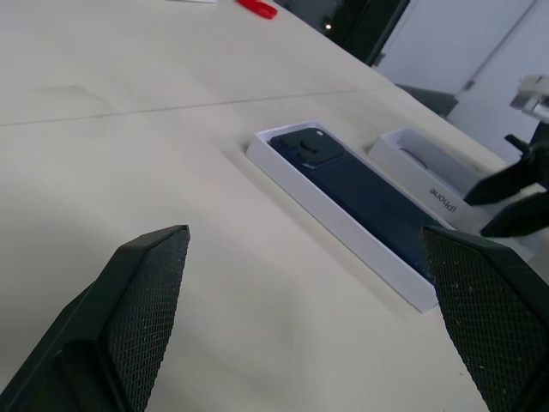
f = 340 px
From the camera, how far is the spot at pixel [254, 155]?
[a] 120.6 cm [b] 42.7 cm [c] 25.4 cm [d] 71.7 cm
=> c
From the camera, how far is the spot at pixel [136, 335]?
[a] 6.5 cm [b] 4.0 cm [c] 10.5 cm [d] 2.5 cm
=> a
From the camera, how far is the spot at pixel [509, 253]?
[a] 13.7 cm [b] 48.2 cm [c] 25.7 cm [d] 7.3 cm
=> d
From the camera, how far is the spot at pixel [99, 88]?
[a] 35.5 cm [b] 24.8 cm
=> b
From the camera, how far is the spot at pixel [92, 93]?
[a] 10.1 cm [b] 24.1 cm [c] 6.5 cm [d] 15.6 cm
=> b
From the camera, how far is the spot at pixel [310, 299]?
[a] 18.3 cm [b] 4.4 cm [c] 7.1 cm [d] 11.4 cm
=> a
